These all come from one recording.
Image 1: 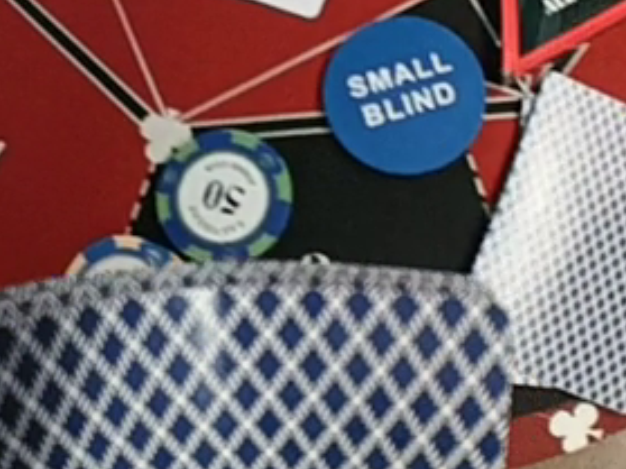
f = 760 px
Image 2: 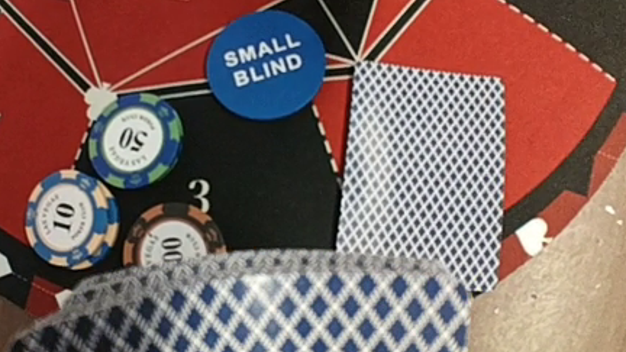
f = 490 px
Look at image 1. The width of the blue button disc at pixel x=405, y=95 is 1.9in.
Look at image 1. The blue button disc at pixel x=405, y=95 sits 8.6in from the camera.
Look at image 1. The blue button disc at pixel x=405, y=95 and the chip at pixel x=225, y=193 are 2.4in apart.
